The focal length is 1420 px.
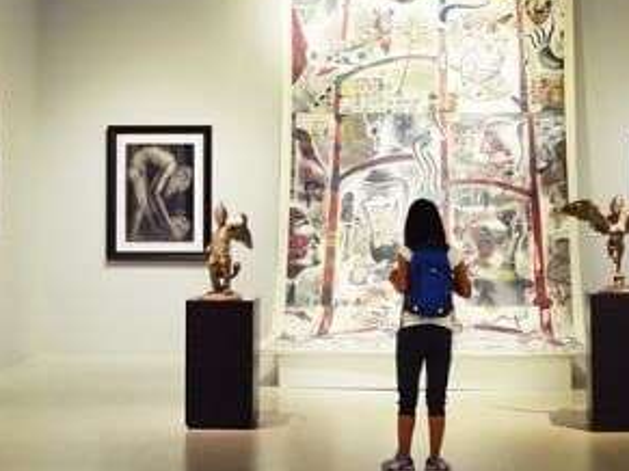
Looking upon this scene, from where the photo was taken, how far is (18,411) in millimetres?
14263

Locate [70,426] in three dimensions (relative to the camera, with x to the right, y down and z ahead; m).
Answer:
(-2.27, 1.78, 13.25)

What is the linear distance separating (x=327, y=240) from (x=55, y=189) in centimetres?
405

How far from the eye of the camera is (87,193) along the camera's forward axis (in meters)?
20.0

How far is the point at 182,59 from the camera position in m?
20.0

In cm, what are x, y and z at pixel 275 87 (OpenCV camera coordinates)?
(-54, -206, 1987)

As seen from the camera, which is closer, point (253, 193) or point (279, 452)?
point (279, 452)

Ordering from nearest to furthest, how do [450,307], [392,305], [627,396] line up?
[450,307] → [627,396] → [392,305]

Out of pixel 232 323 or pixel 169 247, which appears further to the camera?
pixel 169 247

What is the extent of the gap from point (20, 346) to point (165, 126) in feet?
11.9

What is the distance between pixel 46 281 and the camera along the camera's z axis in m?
20.0

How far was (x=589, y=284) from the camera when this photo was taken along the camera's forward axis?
19647 millimetres

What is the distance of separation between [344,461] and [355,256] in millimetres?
7668

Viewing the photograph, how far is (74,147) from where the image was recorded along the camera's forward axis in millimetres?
20038

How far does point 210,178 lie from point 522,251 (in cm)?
446

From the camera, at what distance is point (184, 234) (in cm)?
1980

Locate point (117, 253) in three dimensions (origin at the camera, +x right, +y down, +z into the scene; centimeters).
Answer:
(-273, 26, 1987)

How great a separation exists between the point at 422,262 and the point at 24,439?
13.9 ft

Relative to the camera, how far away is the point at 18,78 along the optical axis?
19.1 m

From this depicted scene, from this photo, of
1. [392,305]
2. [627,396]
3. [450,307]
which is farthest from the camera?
[392,305]

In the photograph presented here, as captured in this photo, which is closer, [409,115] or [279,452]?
[279,452]

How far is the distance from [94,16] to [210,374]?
847 cm

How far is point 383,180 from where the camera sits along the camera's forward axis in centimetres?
1911
